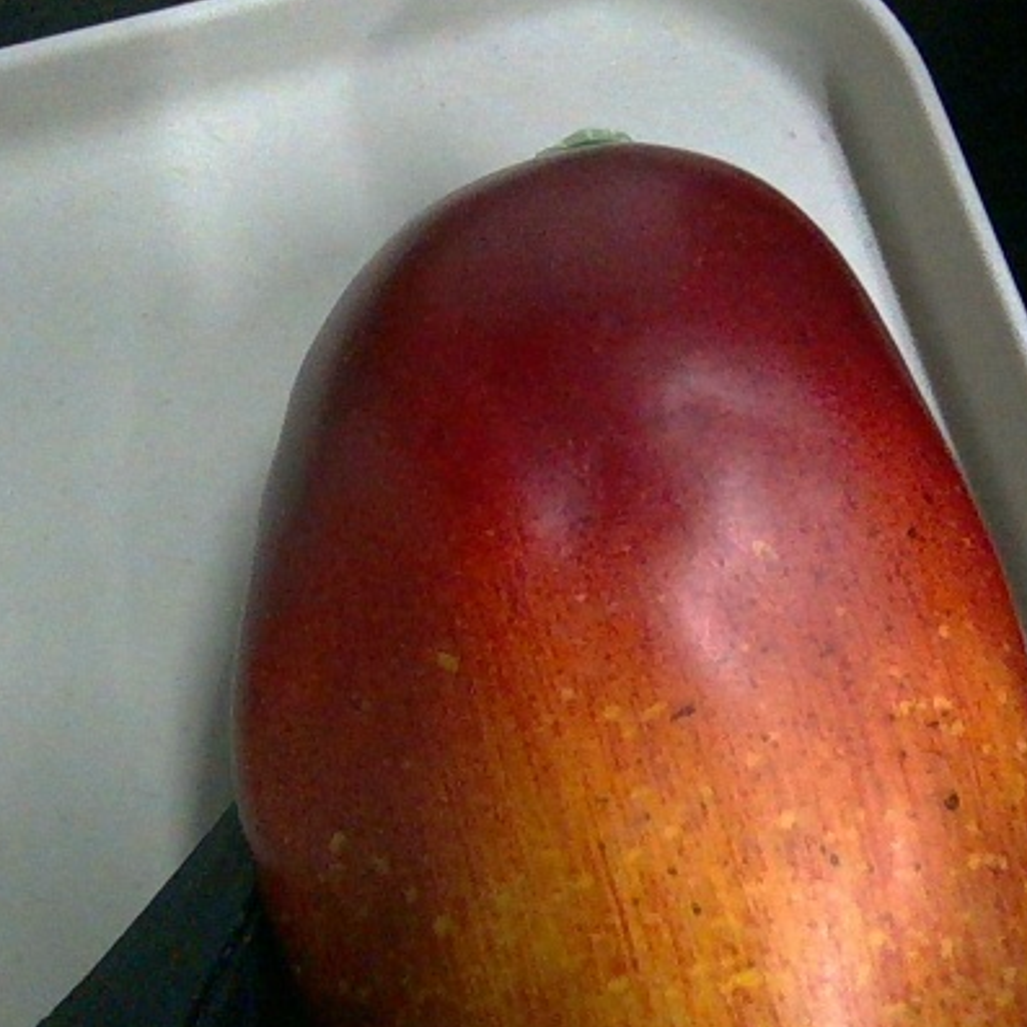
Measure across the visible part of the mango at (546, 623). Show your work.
Actual size ≈ 5.3 cm
Opposite edges: (252, 623), (1017, 623)
Apparent size = 1017 − 252 = 765 px
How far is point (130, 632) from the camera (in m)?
0.11
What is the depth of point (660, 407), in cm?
6.7
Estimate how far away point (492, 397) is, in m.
0.07
